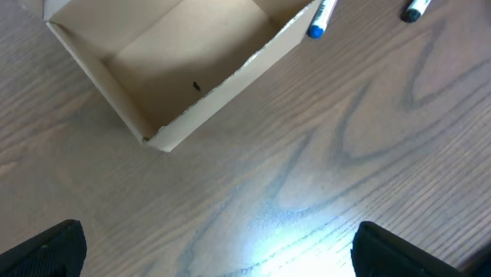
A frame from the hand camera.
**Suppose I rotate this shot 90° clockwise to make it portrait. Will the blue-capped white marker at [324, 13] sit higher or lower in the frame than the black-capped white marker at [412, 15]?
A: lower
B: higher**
B

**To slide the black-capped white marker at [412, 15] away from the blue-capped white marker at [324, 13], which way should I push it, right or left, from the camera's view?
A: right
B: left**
A

